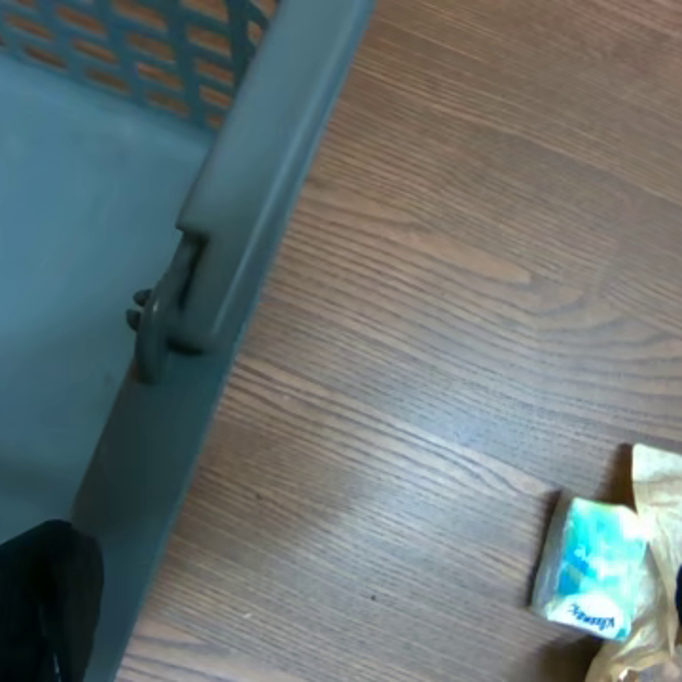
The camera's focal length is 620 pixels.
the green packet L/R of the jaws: right
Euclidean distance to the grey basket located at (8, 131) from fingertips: 400 millimeters
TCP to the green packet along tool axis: 185 millimeters
